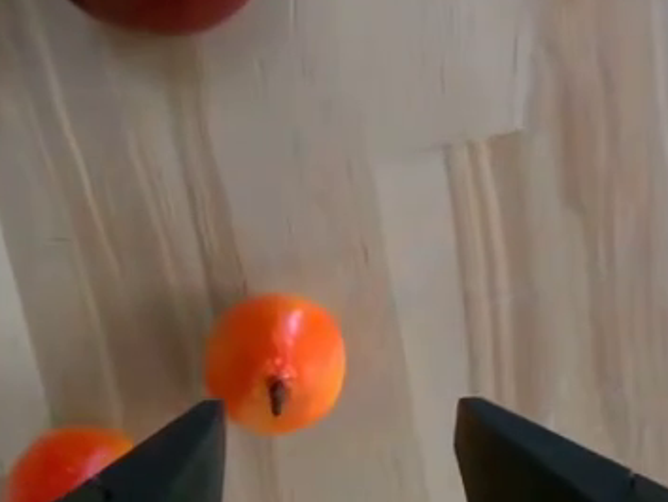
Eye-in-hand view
Measured across, the small orange fruit at (274, 351) comes to 1.2 in.
